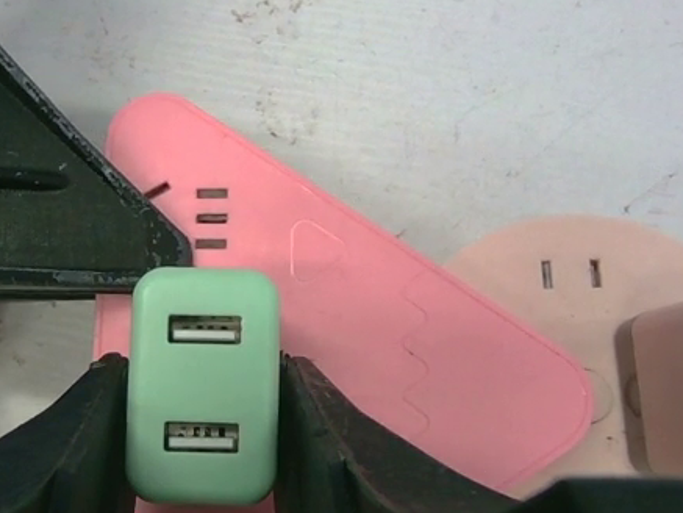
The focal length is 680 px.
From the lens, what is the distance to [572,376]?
0.165 metres

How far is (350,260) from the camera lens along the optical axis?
6.41 inches

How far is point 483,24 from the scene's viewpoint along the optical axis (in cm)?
25.0

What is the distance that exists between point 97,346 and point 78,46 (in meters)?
0.141

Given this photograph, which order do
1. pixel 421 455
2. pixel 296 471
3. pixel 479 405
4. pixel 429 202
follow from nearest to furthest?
pixel 421 455 → pixel 296 471 → pixel 479 405 → pixel 429 202

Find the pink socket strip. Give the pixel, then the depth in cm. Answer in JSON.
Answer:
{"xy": [388, 349], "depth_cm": 15.9}

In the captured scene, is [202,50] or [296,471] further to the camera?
[202,50]

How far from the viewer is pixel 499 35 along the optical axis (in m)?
0.249

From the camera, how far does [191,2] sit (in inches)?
9.83

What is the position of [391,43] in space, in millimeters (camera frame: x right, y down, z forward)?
(16, -75, 247)

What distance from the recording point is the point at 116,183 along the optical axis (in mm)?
149

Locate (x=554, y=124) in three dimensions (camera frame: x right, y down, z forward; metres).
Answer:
(0.068, -0.043, 0.242)

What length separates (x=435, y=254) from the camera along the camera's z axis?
9.04 inches

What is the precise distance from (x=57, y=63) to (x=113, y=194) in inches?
4.87

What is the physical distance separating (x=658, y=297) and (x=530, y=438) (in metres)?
0.066

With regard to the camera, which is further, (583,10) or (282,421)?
(583,10)

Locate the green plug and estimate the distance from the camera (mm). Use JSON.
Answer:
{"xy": [203, 383], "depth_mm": 109}

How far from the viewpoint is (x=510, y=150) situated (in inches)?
9.41

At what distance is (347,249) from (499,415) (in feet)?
0.165

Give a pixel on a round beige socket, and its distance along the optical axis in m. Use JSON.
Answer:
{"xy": [560, 277], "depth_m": 0.199}
